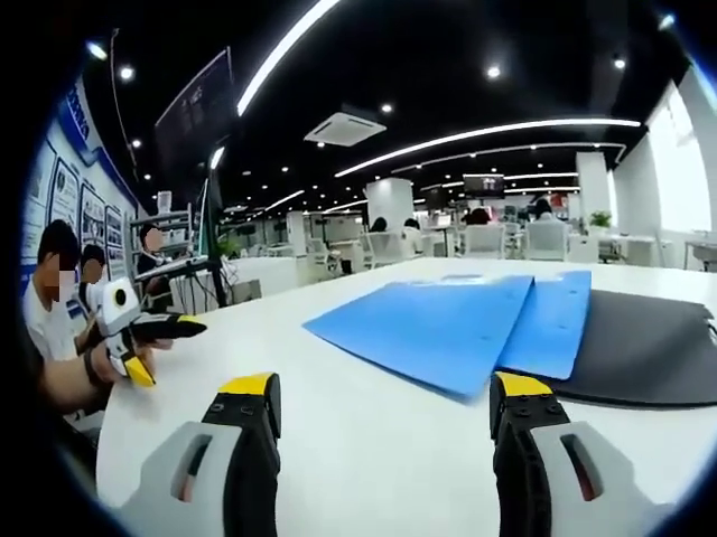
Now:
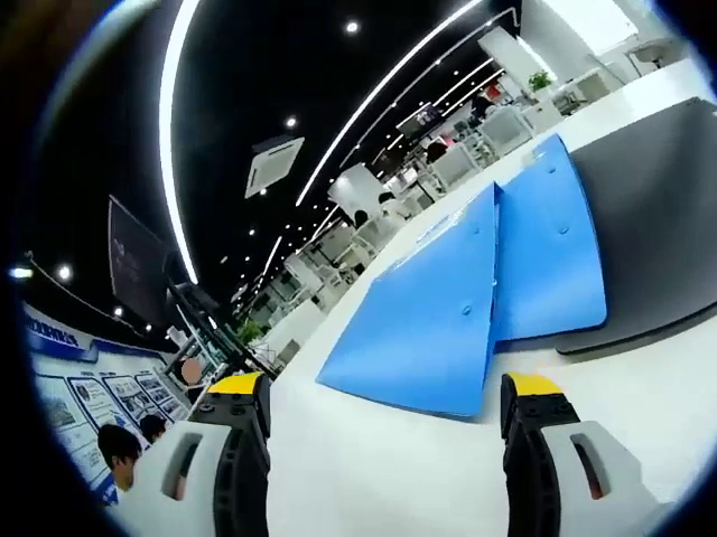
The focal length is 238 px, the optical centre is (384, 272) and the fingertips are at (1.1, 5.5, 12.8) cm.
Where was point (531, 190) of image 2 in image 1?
[551, 295]
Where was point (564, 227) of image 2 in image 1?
[563, 325]
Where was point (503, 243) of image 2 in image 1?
[521, 315]
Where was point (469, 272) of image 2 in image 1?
[493, 318]
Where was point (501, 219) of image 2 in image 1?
[525, 301]
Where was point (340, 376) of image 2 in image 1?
[330, 330]
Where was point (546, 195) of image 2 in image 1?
[560, 303]
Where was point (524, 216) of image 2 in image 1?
[540, 307]
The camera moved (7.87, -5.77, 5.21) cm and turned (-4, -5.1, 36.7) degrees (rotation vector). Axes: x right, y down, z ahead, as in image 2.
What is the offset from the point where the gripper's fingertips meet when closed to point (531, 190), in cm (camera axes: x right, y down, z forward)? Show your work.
In image 1: (551, 295)
Lens distortion: too large to triangulate
Estimated depth ≈ 19.4 cm
Right of the camera ≈ 14.7 cm
Down from the camera ≈ -8.1 cm
Offset = (right, down, depth) − fingertips = (14.7, -8.1, 19.4) − (1.1, 5.5, 12.8) = (13.6, -13.6, 6.6) cm
Would the fingertips close on that exact spot? no
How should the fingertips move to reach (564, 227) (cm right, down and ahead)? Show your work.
In image 1: (563, 325)
Lens distortion: too large to triangulate
Estimated depth ≈ 13.9 cm
Right of the camera ≈ 13.5 cm
Down from the camera ≈ -3.4 cm
Offset = (right, down, depth) − fingertips = (13.5, -3.4, 13.9) − (1.1, 5.5, 12.8) = (12.4, -8.9, 1.1) cm
Would the fingertips close on that exact spot? no
